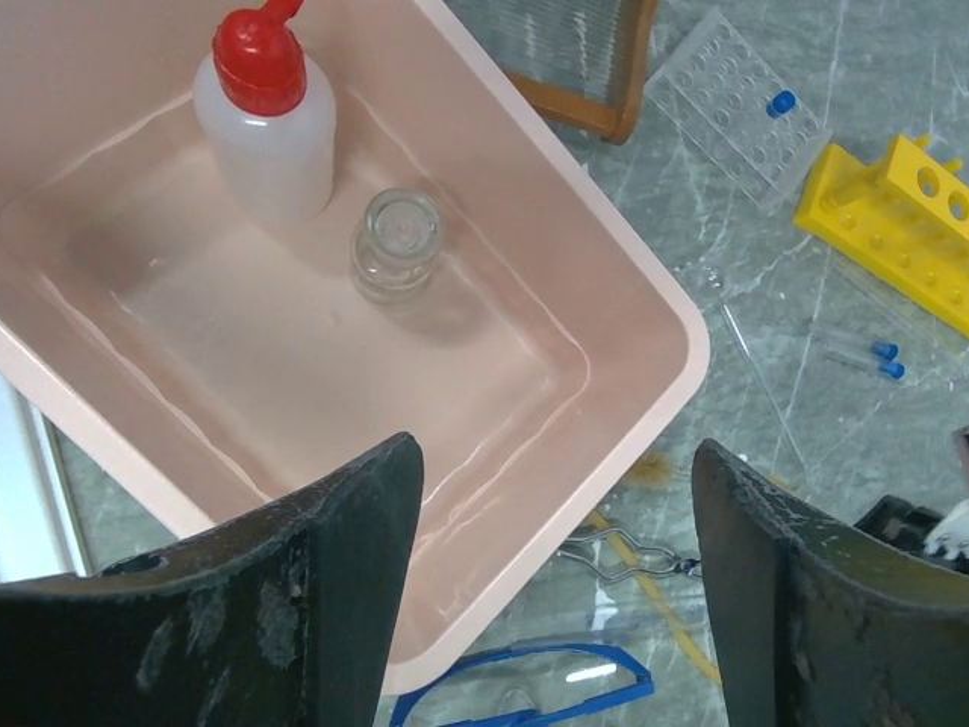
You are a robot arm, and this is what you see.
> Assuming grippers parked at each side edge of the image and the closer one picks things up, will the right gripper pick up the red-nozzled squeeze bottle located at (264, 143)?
no
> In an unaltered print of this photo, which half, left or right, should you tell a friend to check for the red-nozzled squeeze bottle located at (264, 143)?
left
